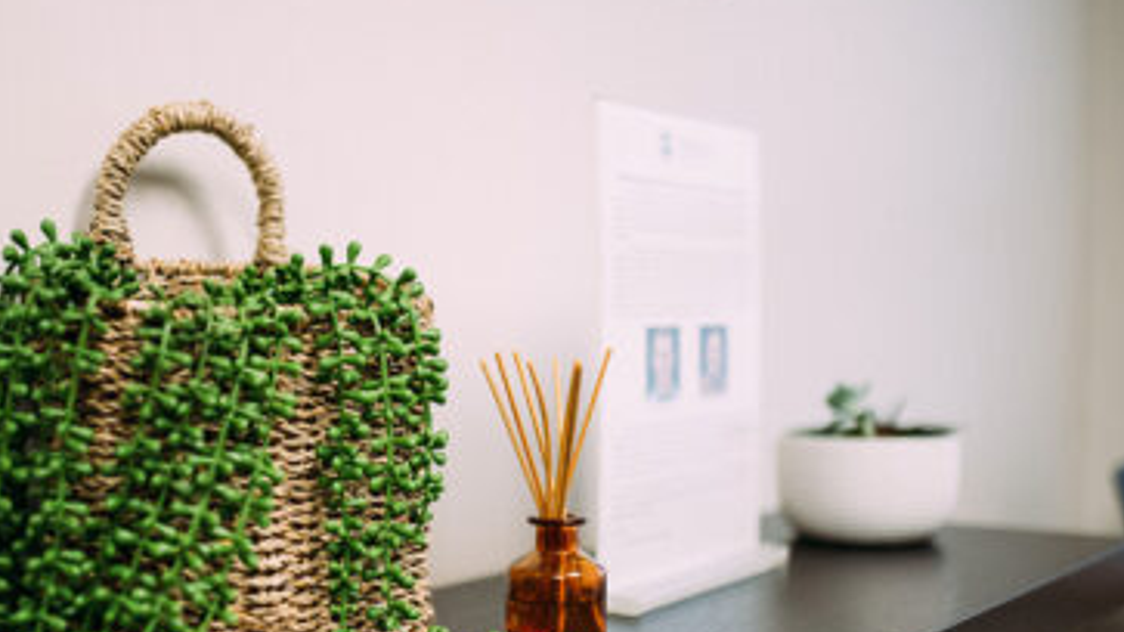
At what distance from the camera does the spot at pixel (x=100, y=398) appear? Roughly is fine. 28 inches
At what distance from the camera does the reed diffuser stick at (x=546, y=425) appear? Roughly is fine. 33 inches
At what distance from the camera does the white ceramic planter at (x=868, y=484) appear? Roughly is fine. 45 inches
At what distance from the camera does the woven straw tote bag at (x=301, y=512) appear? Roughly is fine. 30 inches
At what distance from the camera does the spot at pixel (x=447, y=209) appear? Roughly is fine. 40 inches
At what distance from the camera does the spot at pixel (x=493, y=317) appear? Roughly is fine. 42 inches
